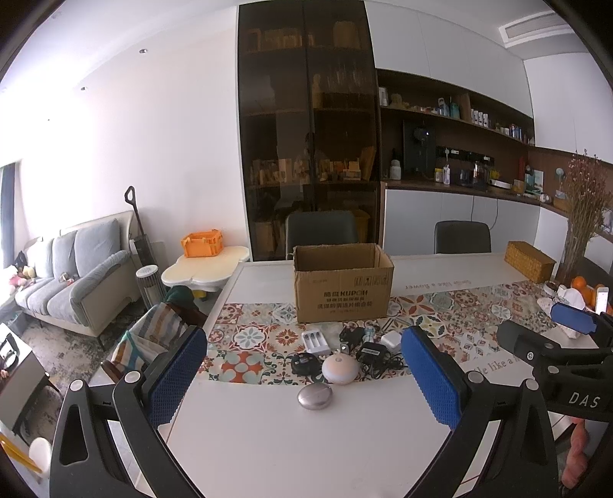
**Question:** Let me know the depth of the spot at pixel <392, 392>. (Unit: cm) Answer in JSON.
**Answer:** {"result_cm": 36.9}

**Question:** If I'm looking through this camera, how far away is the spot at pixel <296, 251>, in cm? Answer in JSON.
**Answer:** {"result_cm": 63.0}

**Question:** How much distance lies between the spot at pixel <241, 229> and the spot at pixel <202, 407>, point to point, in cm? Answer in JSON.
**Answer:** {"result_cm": 158.1}

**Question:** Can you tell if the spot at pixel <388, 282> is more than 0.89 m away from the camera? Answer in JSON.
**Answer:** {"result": false}

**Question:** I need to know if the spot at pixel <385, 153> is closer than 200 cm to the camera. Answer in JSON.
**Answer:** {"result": true}

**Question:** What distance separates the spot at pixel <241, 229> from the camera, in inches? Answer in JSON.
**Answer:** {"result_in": 71.2}

